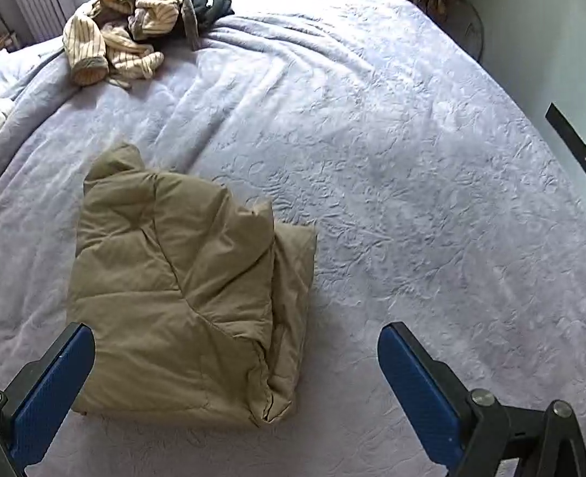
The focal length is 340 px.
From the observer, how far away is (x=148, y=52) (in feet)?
2.272

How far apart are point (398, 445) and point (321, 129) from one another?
47.6 cm

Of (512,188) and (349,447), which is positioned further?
(512,188)

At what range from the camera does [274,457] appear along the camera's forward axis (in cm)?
29.5

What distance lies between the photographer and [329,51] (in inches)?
27.83

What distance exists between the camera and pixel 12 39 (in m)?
1.212

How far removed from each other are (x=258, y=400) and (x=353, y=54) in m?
0.731

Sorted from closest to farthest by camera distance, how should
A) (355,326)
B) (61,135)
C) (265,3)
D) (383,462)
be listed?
(383,462), (355,326), (61,135), (265,3)

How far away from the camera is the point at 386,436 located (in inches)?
12.08

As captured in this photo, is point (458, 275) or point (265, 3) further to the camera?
point (265, 3)

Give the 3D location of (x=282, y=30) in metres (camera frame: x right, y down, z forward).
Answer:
(-0.008, -0.545, 0.777)

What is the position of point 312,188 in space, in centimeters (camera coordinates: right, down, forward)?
(2.9, -7.2, 49.2)

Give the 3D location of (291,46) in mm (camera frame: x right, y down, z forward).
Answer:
(12, -456, 724)

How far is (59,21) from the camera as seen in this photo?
48.41 inches

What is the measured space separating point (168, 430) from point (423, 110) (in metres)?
0.657

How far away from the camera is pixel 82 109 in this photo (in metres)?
0.636

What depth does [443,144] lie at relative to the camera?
536mm

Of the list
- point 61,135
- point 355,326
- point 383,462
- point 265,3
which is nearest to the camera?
point 383,462

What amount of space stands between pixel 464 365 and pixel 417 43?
0.781 m

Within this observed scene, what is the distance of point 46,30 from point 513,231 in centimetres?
219.9

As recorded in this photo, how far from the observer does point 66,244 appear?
44.1cm

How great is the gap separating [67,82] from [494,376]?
105.0cm

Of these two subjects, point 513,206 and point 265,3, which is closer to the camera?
point 513,206
